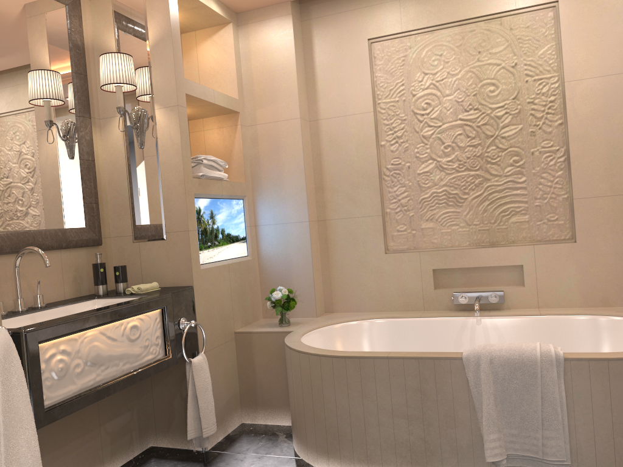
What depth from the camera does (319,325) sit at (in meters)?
3.10

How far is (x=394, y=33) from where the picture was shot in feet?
10.7

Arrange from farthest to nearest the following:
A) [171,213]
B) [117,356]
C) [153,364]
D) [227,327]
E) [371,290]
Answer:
[371,290]
[227,327]
[171,213]
[153,364]
[117,356]

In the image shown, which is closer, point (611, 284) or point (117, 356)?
point (117, 356)

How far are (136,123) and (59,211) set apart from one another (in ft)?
1.96

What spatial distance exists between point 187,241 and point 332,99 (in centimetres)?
134

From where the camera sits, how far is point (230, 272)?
312 centimetres

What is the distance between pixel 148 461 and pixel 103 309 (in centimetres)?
103

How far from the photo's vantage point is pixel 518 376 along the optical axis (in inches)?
80.9

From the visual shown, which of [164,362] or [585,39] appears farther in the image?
[585,39]

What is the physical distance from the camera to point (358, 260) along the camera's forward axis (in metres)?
3.39

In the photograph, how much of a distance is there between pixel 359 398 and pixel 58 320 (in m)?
1.24

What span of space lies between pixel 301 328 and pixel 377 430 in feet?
2.83

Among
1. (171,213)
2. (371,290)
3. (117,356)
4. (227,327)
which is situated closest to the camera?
(117,356)

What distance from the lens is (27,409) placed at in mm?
1122

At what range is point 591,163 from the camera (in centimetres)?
292

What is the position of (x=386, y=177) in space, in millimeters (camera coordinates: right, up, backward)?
(461, 348, -3337)

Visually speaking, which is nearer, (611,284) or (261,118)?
(611,284)

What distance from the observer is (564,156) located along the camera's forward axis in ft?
9.80

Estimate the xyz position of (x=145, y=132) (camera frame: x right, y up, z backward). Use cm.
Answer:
(-87, 53, -281)

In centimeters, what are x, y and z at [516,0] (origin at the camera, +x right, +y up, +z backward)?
(114, 130, -301)

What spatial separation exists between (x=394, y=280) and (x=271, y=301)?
0.78 m

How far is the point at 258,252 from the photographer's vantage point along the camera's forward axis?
3465 mm
